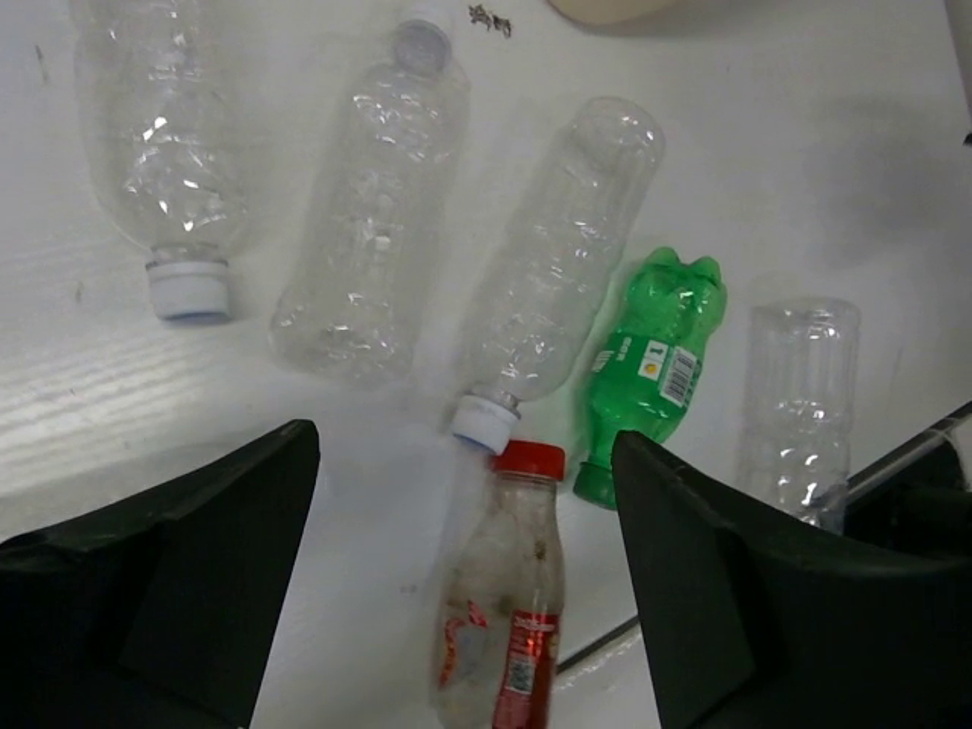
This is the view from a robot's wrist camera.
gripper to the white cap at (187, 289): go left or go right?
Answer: My answer: left.
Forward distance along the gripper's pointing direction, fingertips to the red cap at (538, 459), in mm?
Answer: Looks like 83 millimetres.
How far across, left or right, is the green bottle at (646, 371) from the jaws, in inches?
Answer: It's 3.7 inches to the right.
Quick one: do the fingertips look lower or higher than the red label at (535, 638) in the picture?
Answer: In the picture, the fingertips appear higher than the red label at (535, 638).
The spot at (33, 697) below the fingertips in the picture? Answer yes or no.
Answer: Yes.
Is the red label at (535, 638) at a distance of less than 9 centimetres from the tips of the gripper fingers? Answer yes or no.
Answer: No
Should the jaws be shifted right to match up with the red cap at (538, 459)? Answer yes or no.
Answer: Yes
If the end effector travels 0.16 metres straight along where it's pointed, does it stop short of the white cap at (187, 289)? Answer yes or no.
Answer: No
